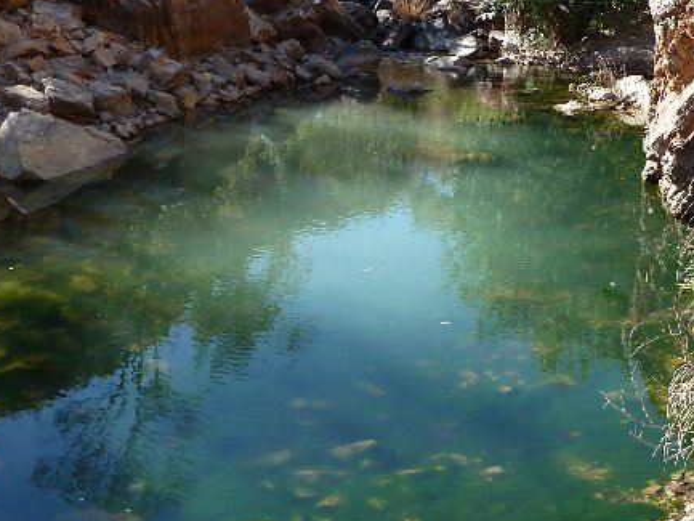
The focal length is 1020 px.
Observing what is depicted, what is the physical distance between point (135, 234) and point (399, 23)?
1460 cm

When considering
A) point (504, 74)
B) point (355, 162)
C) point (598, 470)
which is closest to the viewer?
point (598, 470)

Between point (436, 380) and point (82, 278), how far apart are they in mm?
3941

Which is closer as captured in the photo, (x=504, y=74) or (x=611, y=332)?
(x=611, y=332)

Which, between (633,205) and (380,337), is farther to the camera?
(633,205)

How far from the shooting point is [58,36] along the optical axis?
16.3m

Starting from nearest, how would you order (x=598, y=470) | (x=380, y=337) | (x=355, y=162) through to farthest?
(x=598, y=470), (x=380, y=337), (x=355, y=162)

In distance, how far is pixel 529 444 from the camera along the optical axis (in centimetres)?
682

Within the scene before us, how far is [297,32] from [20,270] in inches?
502

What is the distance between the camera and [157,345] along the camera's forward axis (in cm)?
858

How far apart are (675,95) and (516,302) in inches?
162

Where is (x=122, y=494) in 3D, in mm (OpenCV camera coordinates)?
(-1393, 1452, 6368)

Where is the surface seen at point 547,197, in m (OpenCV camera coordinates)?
(2.54, -0.79, 12.82)

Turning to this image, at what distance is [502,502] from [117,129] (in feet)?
34.0

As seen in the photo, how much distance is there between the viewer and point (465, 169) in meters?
14.3

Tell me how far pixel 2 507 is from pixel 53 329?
264 cm

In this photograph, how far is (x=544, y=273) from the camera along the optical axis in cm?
1018

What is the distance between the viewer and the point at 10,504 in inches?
249

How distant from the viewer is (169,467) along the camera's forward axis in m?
6.67

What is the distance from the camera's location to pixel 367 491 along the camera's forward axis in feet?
20.7

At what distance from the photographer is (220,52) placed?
1907 cm

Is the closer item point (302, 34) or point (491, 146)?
point (491, 146)

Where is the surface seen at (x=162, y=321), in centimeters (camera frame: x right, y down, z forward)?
(-163, 54, 904)
